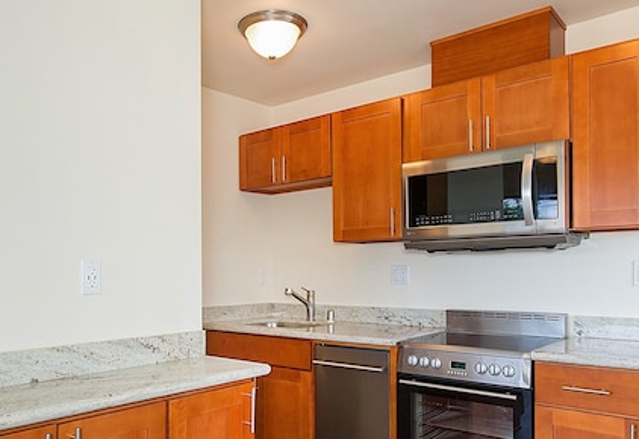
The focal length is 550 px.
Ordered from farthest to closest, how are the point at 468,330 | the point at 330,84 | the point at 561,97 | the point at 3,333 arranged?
1. the point at 330,84
2. the point at 468,330
3. the point at 561,97
4. the point at 3,333

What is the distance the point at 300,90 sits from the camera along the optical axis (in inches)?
153

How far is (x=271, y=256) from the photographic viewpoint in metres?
4.11

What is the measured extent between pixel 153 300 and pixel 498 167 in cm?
169

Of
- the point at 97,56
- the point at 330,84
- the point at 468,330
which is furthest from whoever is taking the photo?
the point at 330,84

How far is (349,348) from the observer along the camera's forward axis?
9.18 ft

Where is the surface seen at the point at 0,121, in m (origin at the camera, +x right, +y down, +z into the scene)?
(-1.00, -0.30, 1.67)

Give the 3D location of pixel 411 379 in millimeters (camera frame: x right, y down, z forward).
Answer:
(436, 769, 2602)

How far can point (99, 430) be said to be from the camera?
4.82ft

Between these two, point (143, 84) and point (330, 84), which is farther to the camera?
point (330, 84)

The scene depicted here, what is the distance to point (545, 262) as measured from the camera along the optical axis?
291cm

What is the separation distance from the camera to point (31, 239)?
1.71m

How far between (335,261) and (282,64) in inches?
52.3

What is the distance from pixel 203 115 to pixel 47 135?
1989 mm

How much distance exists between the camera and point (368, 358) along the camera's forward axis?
2.72 m

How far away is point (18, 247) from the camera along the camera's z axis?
5.50ft

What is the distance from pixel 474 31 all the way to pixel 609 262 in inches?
53.0

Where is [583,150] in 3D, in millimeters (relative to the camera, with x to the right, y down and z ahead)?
(1153, -295, 2510)

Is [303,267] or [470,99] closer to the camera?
[470,99]

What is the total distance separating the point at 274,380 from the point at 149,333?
1.22 metres

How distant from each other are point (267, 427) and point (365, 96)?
223 centimetres

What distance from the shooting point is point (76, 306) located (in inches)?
71.5
